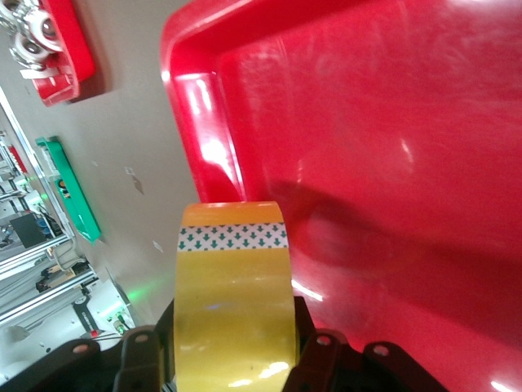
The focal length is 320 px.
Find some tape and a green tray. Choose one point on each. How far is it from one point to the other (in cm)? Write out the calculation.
Tape: pixel (234, 316), depth ≈ 12.0 cm
Green tray: pixel (73, 198), depth ≈ 87.4 cm
Offset in the image plane ≈ 51.9 cm
Depth offset = 87.4 - 12.0 = 75.4 cm
Straight-line distance = √(offset in the image plane² + depth offset²) = √(51.9² + 75.4²) = 91.5 cm
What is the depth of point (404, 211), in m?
0.15
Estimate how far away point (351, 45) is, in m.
0.14
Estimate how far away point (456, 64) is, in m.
0.11
